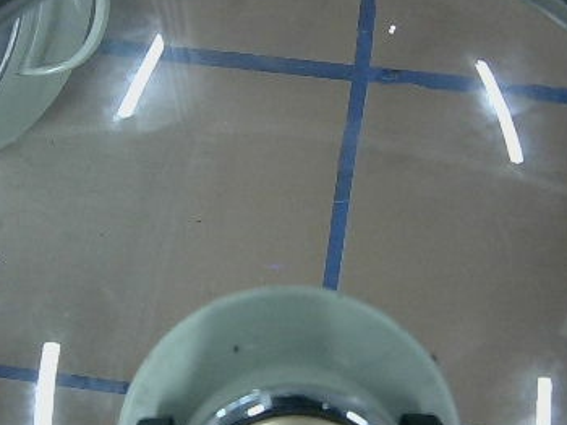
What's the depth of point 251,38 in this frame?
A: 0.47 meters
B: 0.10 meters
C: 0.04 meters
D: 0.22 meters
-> A
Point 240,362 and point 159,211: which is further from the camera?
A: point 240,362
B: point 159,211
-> B
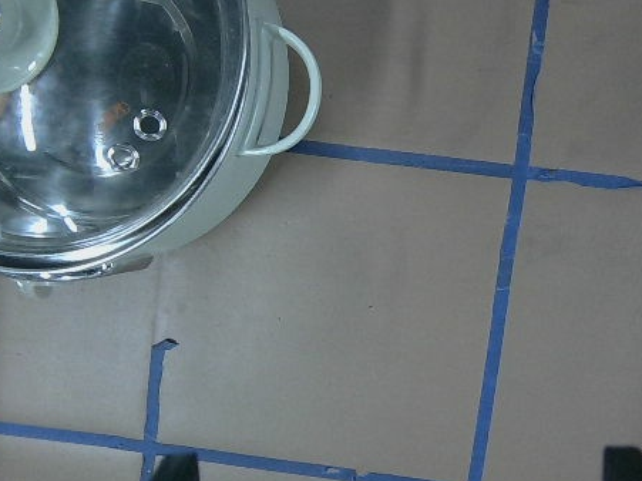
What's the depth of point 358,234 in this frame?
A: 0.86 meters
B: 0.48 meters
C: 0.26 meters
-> B
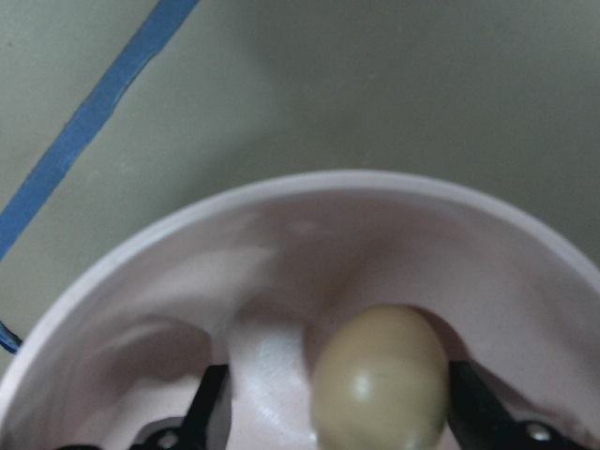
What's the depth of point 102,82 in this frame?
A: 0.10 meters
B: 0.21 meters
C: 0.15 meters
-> C
